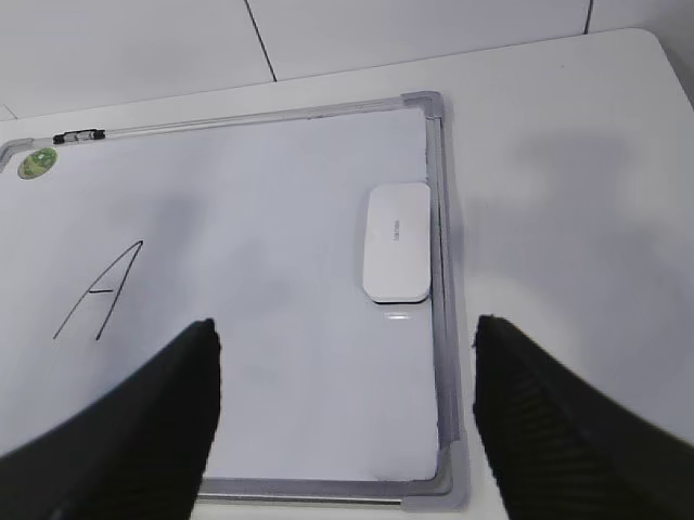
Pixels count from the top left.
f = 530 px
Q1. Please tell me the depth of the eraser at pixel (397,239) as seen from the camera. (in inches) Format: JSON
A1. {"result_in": 19.4}

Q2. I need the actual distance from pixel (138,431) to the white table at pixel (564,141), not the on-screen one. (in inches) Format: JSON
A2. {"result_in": 22.3}

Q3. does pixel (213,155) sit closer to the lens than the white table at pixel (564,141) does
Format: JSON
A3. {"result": false}

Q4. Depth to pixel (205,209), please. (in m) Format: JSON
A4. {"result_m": 0.599}

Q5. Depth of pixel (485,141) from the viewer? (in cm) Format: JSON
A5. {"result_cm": 58.3}

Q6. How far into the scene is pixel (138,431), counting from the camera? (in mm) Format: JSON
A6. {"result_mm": 77}

